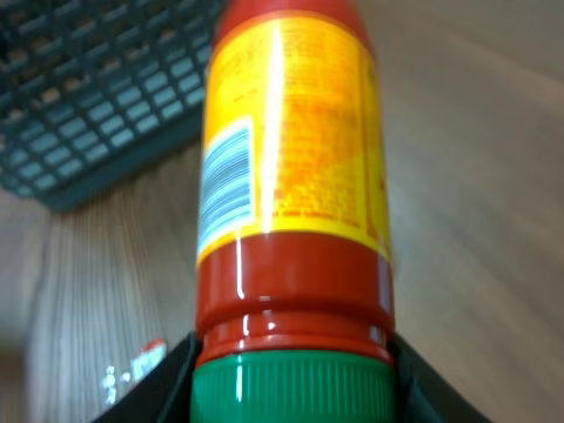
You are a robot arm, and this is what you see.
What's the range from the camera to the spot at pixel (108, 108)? 17.9 inches
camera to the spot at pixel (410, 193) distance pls 15.0 inches
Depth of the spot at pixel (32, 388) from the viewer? 14.1 inches
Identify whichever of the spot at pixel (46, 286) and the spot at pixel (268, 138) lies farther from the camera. The spot at pixel (46, 286)
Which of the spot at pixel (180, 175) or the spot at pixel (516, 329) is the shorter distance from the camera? The spot at pixel (516, 329)
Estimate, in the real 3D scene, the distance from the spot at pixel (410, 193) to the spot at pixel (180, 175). 11.2 inches
